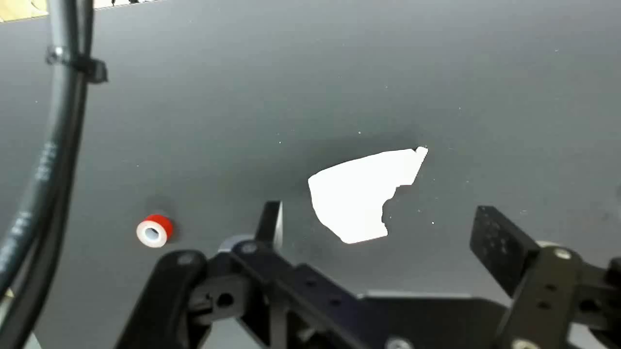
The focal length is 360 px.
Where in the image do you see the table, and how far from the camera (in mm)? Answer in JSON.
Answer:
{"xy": [166, 225], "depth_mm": 606}

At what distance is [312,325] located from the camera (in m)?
0.082

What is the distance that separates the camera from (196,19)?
1.609ft

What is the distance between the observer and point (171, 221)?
0.617 m

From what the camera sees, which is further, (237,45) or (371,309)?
(237,45)

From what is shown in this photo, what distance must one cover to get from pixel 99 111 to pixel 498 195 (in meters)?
0.634

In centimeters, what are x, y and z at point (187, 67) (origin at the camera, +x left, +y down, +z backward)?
(18.1, -15.8, -51.5)

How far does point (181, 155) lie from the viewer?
0.569m

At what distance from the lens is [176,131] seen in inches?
21.79

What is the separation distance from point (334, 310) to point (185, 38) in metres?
0.510

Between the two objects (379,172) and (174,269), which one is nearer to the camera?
(174,269)

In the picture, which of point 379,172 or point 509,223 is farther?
point 379,172

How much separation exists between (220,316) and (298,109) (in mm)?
434

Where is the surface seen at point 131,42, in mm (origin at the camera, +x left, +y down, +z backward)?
(259, -191, -509)

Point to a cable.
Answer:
[54,131]

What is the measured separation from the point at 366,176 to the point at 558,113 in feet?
0.931

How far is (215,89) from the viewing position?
1.719 ft

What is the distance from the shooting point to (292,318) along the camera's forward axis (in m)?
0.098

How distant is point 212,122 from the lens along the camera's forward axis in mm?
543
